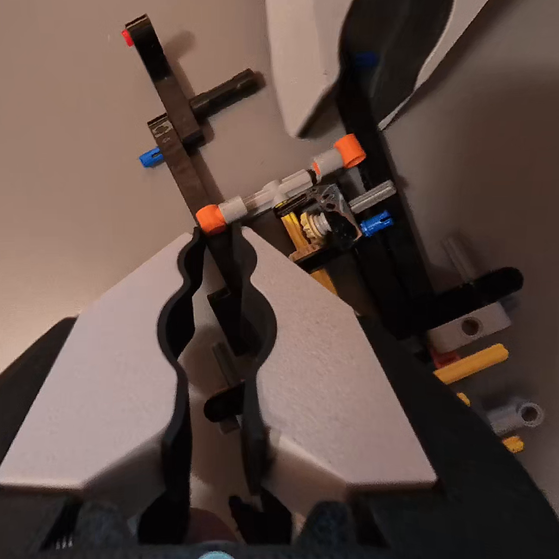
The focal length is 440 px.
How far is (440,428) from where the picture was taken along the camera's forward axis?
7.6cm

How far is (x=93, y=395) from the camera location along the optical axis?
7.3 cm

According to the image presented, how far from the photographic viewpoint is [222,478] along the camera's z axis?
0.501ft

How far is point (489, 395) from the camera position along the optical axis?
0.526ft

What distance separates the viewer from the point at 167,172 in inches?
6.07

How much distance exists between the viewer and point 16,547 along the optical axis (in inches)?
2.02

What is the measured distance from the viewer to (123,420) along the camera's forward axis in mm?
69

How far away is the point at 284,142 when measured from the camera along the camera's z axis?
158mm
